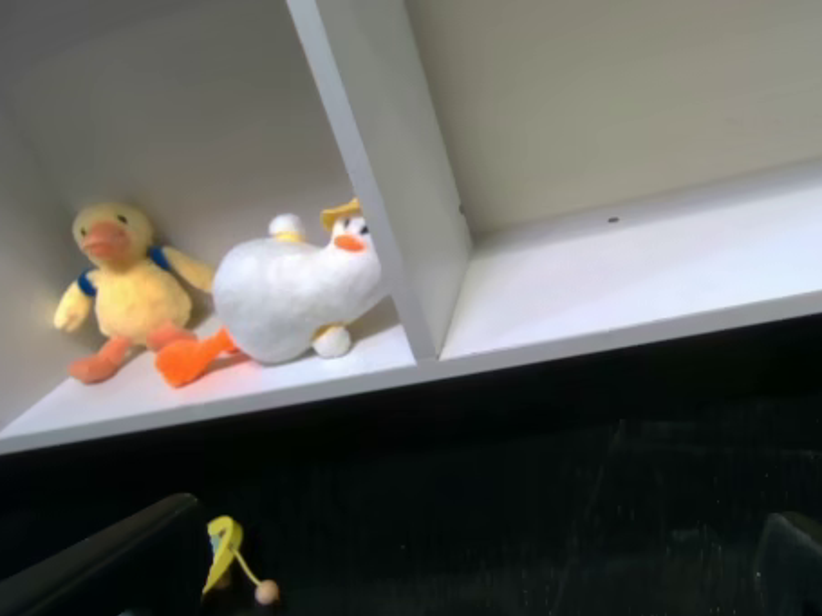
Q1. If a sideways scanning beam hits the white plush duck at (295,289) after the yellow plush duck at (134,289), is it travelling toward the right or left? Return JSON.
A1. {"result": "right"}

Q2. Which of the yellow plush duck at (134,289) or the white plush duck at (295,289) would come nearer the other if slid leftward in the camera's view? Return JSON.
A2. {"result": "the white plush duck"}

